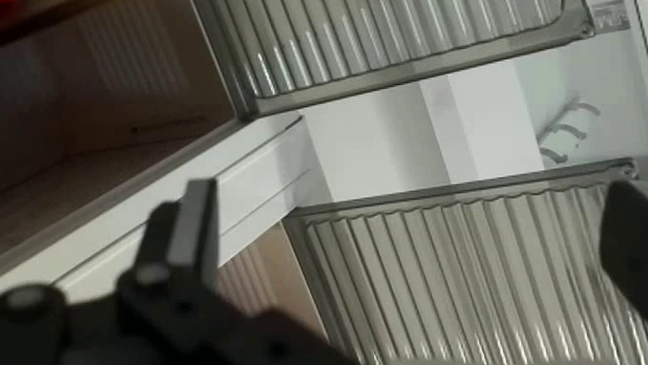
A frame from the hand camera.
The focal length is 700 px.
**In this picture, how far from the camera is the spot at pixel x=505, y=351 (cm)?**
41

**Straight-line distance, the spot at pixel x=505, y=351 to the spot at pixel x=621, y=142 (cm)?**
136

**Is the separation between the spot at pixel x=248, y=122 and the camera under 22 cm? Return a boolean.**
False

**How far does the spot at pixel x=91, y=284 lie from the point of view of this shot (cm)?**
32

